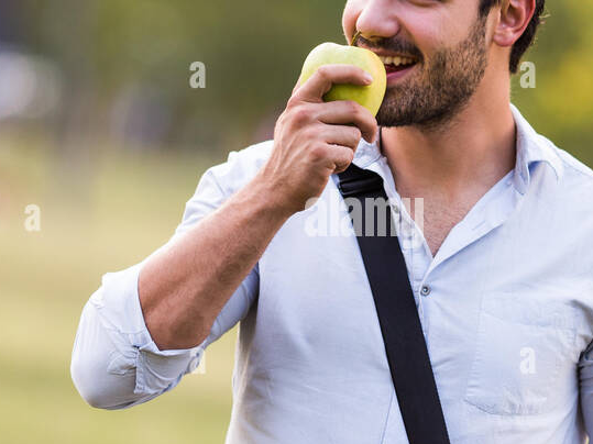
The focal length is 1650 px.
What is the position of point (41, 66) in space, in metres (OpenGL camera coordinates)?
(-11.90, 7.26, -77.74)

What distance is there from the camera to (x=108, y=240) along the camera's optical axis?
37.6 metres

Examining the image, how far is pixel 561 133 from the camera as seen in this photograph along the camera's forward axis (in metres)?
47.9

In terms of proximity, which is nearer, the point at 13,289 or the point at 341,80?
the point at 341,80

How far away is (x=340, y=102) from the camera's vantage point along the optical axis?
3.20 meters

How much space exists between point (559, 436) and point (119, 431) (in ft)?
43.5

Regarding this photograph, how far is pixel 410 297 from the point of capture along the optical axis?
3.32 m

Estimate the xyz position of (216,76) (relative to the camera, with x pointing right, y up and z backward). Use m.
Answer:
(-2.70, 4.91, -55.92)

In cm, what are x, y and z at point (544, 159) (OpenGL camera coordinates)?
(54, 14, -358)

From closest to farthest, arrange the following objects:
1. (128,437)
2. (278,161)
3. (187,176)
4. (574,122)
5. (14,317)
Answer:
(278,161) < (128,437) < (14,317) < (574,122) < (187,176)

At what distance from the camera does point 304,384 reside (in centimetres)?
332

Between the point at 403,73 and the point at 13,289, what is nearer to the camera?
the point at 403,73

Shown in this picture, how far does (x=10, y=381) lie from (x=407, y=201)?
14.5 metres

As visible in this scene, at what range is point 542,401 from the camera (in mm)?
3383

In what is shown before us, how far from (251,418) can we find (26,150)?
207ft

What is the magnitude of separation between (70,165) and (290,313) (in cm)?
4833

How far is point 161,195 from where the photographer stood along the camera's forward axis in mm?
54120

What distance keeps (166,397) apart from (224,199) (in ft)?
49.9

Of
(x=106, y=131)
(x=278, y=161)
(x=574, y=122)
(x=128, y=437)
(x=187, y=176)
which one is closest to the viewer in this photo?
(x=278, y=161)

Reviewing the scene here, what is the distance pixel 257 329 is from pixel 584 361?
0.71 m

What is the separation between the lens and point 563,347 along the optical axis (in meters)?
3.40

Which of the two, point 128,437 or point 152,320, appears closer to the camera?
point 152,320

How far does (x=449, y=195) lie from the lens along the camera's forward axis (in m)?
3.58
